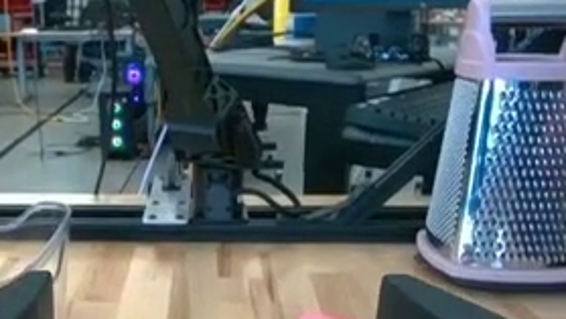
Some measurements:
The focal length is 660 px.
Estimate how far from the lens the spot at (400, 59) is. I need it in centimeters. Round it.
118 centimeters
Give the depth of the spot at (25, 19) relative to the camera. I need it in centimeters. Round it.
463 centimeters
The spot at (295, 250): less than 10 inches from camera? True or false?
false
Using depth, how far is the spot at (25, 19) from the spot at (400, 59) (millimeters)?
4120 millimeters
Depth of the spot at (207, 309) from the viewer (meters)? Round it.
0.56 meters
